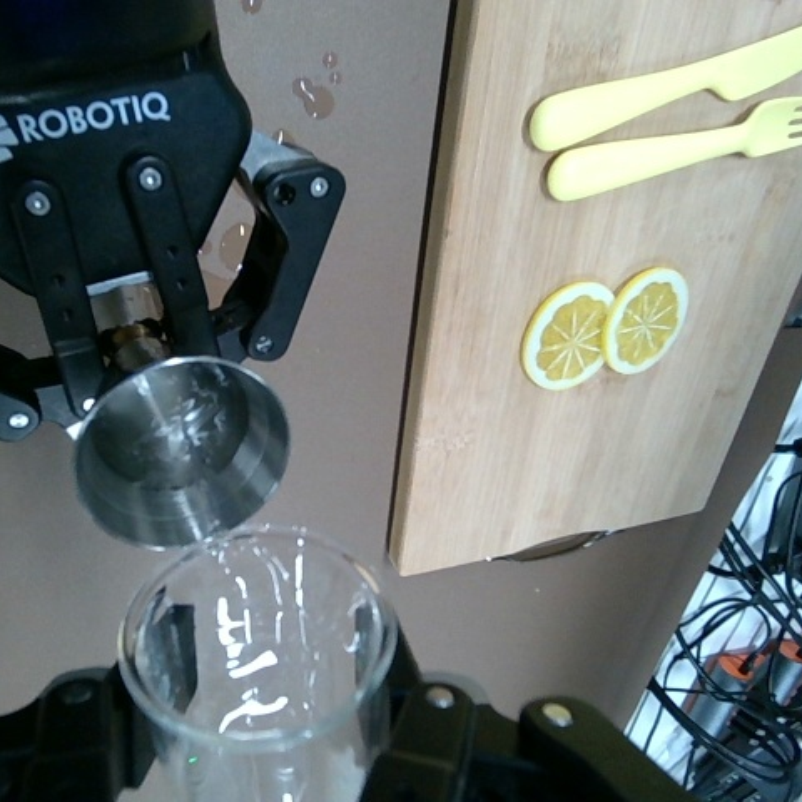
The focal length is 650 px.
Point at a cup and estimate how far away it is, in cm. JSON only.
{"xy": [258, 644], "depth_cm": 15.9}
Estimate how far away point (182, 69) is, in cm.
12.7
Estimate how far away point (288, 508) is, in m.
0.348
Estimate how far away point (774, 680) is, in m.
0.624
